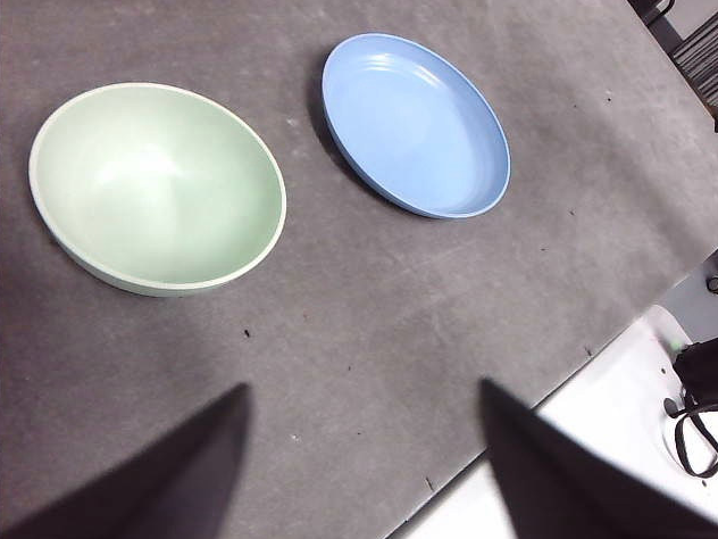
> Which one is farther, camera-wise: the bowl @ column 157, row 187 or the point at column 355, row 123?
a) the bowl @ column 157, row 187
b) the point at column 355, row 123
b) the point at column 355, row 123
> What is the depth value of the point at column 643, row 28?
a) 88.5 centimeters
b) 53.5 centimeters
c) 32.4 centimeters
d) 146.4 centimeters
a) 88.5 centimeters
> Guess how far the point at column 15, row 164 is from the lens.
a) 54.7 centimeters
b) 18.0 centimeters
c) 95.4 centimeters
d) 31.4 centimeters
d) 31.4 centimeters
